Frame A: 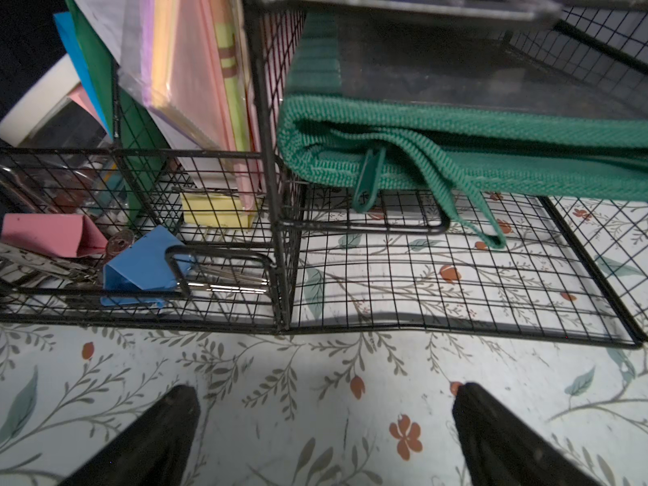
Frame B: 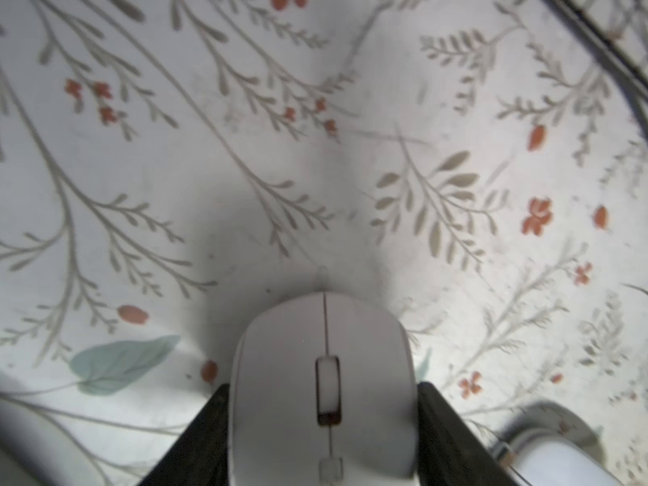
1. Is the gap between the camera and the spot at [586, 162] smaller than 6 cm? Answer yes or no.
no
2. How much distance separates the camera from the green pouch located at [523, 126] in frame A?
9.3 cm
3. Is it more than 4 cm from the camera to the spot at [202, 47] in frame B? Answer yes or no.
yes
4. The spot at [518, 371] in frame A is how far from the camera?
15.9 cm
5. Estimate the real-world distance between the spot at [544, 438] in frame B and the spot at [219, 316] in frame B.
16.8 cm
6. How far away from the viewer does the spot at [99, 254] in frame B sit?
8.0 cm
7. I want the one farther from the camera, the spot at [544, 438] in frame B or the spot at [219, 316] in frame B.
the spot at [544, 438] in frame B
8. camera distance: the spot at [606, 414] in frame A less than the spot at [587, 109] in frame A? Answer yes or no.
no
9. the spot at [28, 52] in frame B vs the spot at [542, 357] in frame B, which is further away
the spot at [542, 357] in frame B
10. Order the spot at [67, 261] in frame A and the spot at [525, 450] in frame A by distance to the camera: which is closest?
the spot at [525, 450] in frame A
